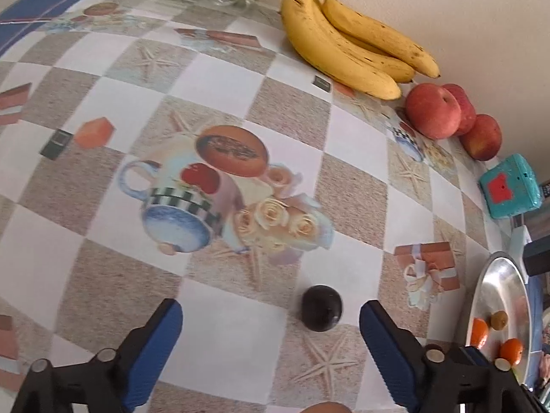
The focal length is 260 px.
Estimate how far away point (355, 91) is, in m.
0.250
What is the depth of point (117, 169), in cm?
14.4
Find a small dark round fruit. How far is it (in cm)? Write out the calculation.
Pixel: (321, 307)
Edges: (298, 304), (342, 313)
Span in the image = √((342 − 298)² + (313 − 304)²) = 45 px
Actual span ≈ 2.6 cm
Distance from the camera = focal length × actual span ÷ span in the image = 260 × 2.6 ÷ 45 = 15.0 cm
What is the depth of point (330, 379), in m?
0.146
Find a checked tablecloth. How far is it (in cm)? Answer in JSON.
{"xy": [222, 338], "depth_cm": 13.6}
